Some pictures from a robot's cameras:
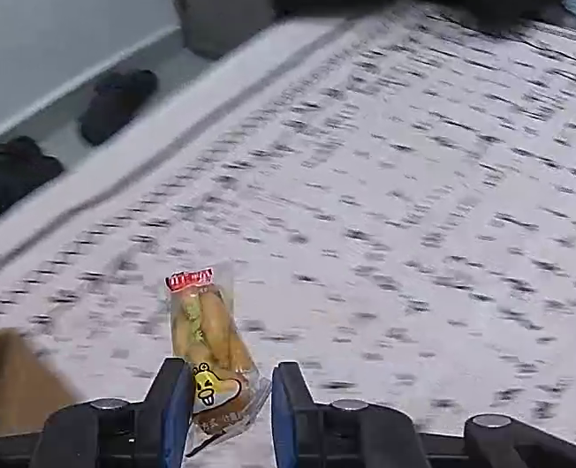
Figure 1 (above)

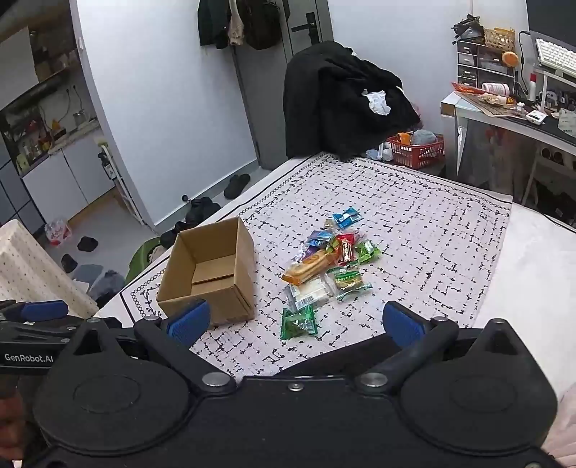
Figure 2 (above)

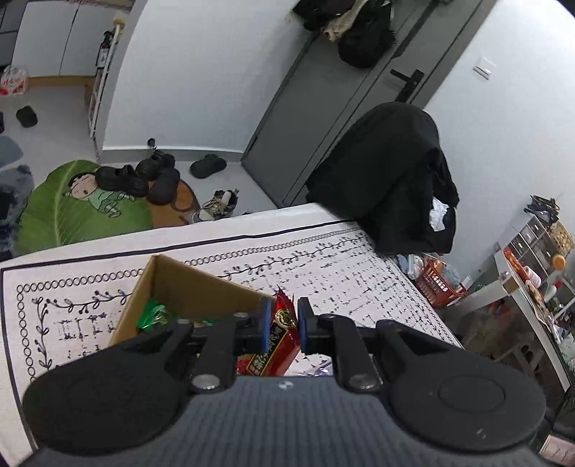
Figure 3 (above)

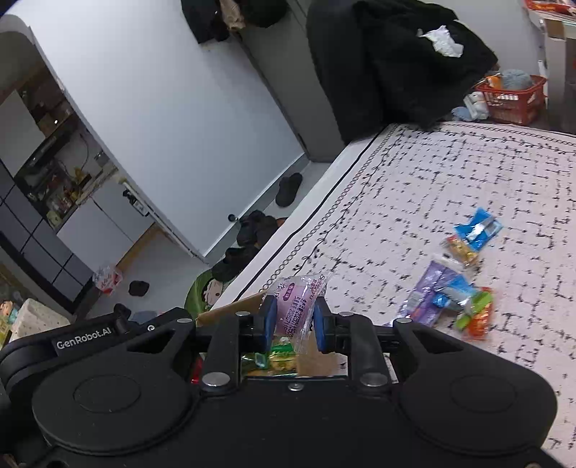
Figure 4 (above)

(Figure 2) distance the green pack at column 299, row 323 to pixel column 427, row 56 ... 104.7 cm
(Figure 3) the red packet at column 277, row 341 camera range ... 12.8 cm
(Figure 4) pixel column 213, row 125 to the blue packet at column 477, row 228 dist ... 126.5 cm
